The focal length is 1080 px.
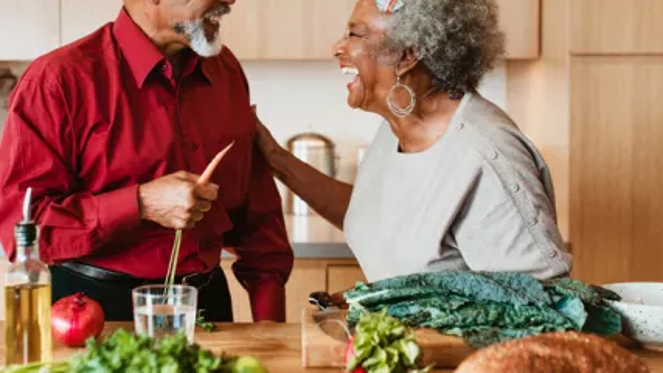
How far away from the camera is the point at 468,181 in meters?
2.17

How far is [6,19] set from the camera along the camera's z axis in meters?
3.52

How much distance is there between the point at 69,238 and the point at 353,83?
740 mm

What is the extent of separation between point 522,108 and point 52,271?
212 cm

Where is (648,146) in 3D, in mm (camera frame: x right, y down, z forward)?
(995, -125, 3425)

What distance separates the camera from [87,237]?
2086 mm

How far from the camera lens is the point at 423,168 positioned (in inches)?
90.4

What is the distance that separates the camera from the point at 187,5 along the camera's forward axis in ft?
7.45

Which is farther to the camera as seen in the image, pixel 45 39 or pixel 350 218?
pixel 45 39

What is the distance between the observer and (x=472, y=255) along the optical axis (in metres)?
2.17

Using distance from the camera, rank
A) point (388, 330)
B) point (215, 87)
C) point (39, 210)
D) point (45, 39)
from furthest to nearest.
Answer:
point (45, 39) → point (215, 87) → point (39, 210) → point (388, 330)

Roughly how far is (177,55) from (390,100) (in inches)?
19.0

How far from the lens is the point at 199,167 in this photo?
2345mm

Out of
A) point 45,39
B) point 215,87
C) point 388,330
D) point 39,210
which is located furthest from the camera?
point 45,39

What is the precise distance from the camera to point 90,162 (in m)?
2.21

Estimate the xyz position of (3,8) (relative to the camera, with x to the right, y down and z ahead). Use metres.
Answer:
(-1.09, -0.59, 3.52)

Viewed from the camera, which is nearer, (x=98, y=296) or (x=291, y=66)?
(x=98, y=296)

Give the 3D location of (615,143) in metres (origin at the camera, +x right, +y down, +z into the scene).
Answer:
(0.89, -0.13, 3.41)

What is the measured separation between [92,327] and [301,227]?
1.90 m

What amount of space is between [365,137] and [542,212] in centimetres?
191

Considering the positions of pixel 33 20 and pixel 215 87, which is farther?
pixel 33 20

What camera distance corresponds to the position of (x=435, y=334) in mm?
1647

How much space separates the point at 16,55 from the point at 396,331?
245 centimetres
